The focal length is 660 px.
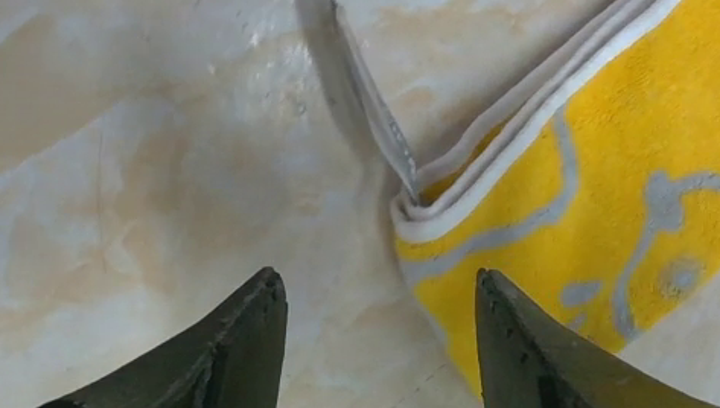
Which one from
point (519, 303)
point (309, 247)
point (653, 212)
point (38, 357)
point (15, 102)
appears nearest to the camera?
point (519, 303)

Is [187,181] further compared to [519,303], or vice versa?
[187,181]

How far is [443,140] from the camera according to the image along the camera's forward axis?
0.203 metres

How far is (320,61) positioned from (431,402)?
134 millimetres

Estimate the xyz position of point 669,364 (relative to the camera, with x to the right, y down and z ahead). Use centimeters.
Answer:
(15.2, 7.9, 31.7)

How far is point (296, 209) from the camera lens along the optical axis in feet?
0.608

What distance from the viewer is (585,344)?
101 mm

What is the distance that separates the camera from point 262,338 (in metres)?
0.119

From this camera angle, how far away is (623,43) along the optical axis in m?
0.209

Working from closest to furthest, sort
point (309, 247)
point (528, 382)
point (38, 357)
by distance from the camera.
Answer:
point (528, 382) → point (38, 357) → point (309, 247)

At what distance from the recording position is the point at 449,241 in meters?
0.201

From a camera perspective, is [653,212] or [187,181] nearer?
[187,181]

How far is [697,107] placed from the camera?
0.774 feet

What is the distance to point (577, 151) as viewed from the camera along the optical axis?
0.214 meters

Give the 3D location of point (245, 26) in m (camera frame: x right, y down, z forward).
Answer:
(-0.028, -0.044, 0.162)

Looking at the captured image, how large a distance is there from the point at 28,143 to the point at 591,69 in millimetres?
161

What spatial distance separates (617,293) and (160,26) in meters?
0.184

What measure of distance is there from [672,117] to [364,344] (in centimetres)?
13.5

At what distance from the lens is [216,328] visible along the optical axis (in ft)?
0.352

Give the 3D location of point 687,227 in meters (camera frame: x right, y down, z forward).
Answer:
(0.127, 0.009, 0.251)

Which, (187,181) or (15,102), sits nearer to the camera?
(15,102)

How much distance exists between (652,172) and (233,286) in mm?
153

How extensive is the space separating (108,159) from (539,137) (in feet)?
0.410
